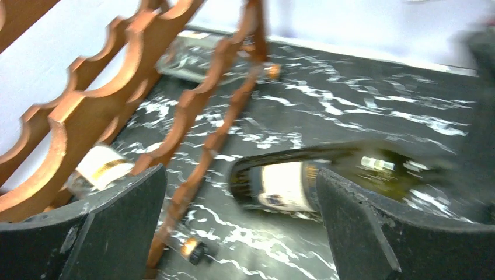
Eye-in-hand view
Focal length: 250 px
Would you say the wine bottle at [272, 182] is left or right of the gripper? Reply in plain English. I'm going with right.
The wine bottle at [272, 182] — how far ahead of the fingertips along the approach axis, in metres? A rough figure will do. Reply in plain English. Still 0.07 meters.
